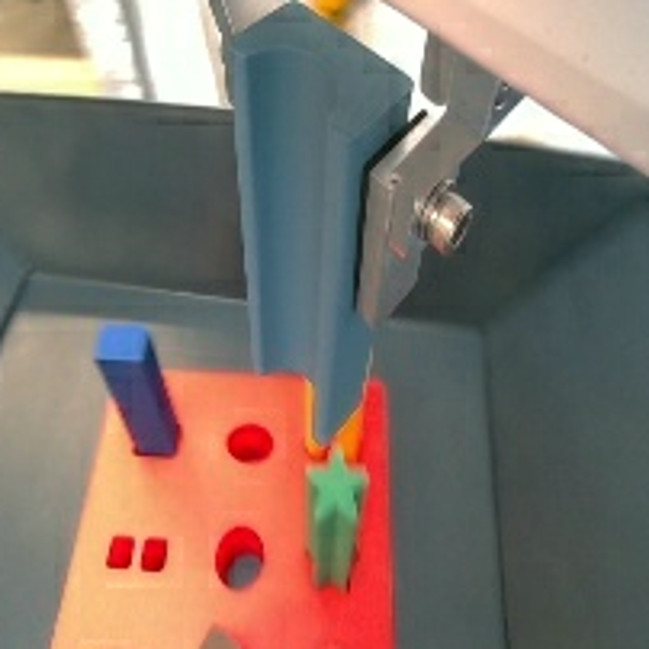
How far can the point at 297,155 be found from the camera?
0.129 m

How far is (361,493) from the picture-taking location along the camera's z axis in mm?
287

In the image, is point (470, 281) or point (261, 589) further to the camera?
point (470, 281)

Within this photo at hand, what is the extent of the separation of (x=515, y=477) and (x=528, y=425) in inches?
1.38

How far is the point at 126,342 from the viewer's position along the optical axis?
0.315m

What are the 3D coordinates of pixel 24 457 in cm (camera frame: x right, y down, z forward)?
(-27.1, 9.0, 43.7)

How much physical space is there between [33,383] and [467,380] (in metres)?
0.420

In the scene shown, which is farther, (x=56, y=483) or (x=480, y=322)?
(x=480, y=322)

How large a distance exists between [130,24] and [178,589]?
372mm

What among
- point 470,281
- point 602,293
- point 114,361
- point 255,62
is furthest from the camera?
point 470,281

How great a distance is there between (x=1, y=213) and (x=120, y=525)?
0.293 m

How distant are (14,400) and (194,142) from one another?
10.04 inches

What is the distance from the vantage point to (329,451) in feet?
1.283

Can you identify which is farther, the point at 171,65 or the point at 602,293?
the point at 171,65

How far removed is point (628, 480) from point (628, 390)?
0.052 m

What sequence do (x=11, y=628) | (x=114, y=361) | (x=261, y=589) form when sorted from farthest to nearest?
(x=11, y=628), (x=261, y=589), (x=114, y=361)

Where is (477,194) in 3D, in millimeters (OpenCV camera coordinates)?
(132, -84, 440)

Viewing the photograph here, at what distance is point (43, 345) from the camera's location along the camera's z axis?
1.613 feet

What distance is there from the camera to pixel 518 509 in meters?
0.412

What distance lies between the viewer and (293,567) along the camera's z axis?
35.4 cm

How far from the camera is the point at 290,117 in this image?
0.124m

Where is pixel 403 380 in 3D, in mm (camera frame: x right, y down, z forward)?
(75, 41, 487)

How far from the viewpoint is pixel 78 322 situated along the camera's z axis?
50.6 centimetres
